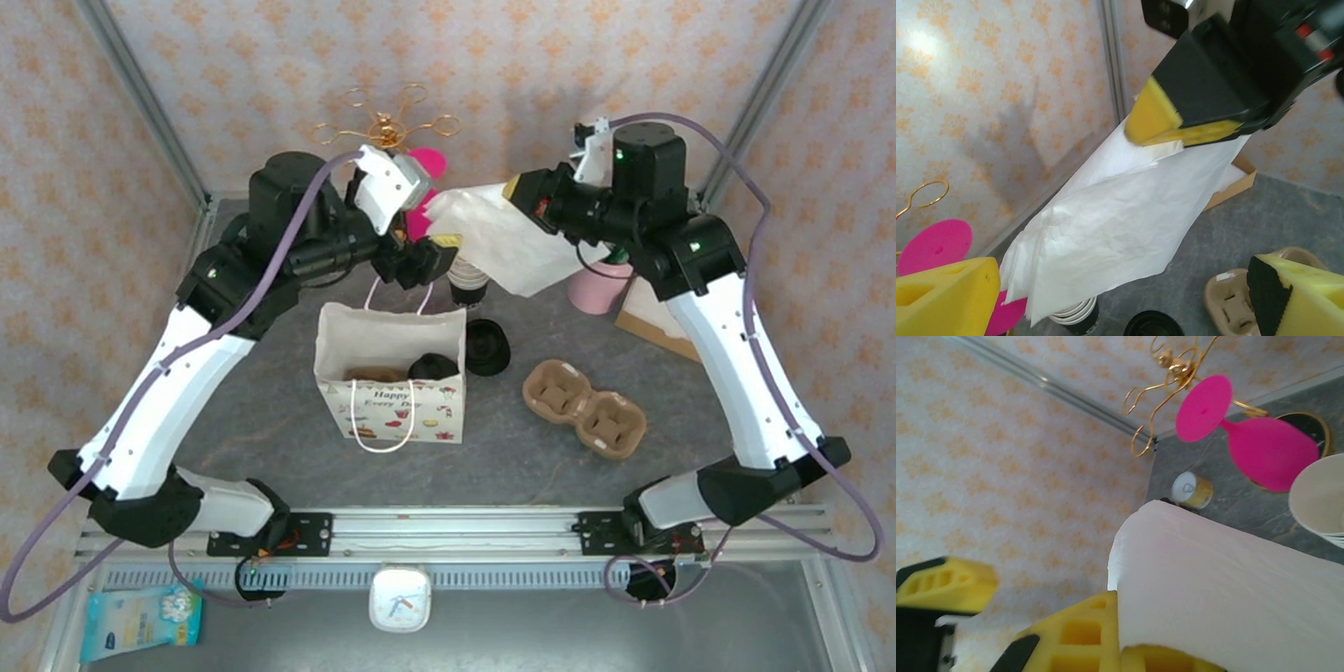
Depth reading at the pink goblet @ x=1253, y=441 (centimeters)? Just the number.
31.4
What's the z-distance of point x=1080, y=574 from the camera (centimeters)? Just the number.
81.8
depth check: point x=1004, y=424 vs point x=1223, y=638, which is farther
point x=1004, y=424
Find the real distance, not the image one, between point x=1004, y=424 and point x=1078, y=399. [centimeters] Just the number.
22.2
Range to point x=960, y=602 (centimeters)? Just the number.
18.8
200 cm — is point x=1100, y=544 closer than that to the camera? Reply YES or NO.
YES
